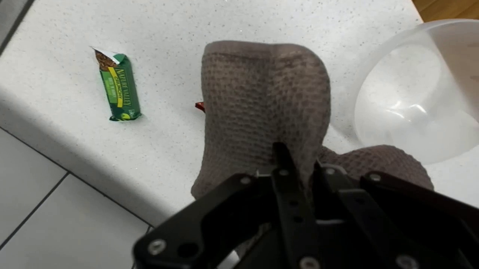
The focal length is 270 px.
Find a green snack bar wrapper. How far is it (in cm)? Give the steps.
Pixel: (115, 64)
Edges: (111, 52), (126, 120)
Span in pixels = √((126 - 111)² + (120 - 52)²) = 70 px
True span ≈ 11.1 cm
Depth = focal length · true span / span in pixels = 270 · 11.1 / 70 = 42.8 cm
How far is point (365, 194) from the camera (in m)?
0.099
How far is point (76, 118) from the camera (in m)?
0.478
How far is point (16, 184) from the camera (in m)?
0.460
